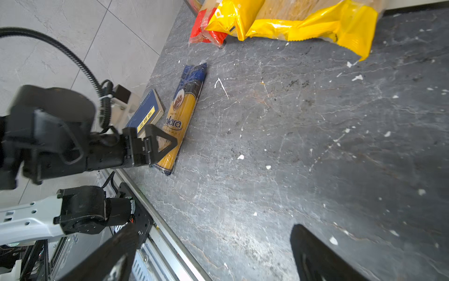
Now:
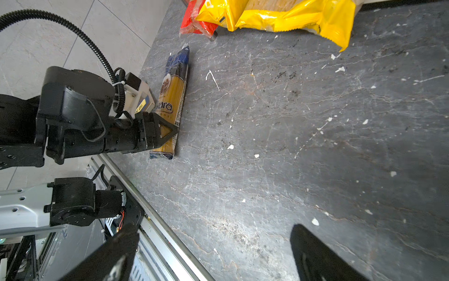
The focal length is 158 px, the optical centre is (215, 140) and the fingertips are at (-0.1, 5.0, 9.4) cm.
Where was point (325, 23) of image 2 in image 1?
[343, 32]
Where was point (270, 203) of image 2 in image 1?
[284, 218]
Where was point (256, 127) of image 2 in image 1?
[267, 137]
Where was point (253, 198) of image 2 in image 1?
[265, 212]
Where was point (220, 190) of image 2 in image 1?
[230, 202]
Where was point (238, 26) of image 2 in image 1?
[248, 35]
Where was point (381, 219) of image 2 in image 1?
[409, 242]
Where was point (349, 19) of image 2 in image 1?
[370, 27]
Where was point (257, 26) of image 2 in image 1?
[269, 35]
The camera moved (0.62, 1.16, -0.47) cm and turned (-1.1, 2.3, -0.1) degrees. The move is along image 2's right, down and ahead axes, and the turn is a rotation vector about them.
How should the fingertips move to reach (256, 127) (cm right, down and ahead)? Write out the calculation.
In image 1: (267, 137)
Lens distortion: small
Without the rotation = (267, 137) rotated by (1.1, -2.3, 0.1) degrees = (260, 134)
Parallax in y = 134 − 127 = 7 px, too small to triangulate
Depth by eye ≈ 27.7 cm
Right of the camera ≈ 7.2 cm
Down from the camera ≈ -2.1 cm
Offset = (right, down, depth) − fingertips = (7.2, -2.1, 27.7) − (-0.1, 5.0, 9.4) = (7.3, -7.1, 18.3) cm
If I closed now, would that point be between the fingertips? no
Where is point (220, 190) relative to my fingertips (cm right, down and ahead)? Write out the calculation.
In image 1: (230, 202)
Lens distortion: small
Without the rotation = (230, 202) rotated by (1.1, -2.3, 0.1) degrees = (223, 198)
Parallax in y = 198 − 190 = 8 px, too small to triangulate
Depth by eye ≈ 28.3 cm
Right of the camera ≈ 1.0 cm
Down from the camera ≈ 8.4 cm
Offset = (right, down, depth) − fingertips = (1.0, 8.4, 28.3) − (-0.1, 5.0, 9.4) = (1.1, 3.4, 18.9) cm
If I closed now, would that point be between the fingertips? no
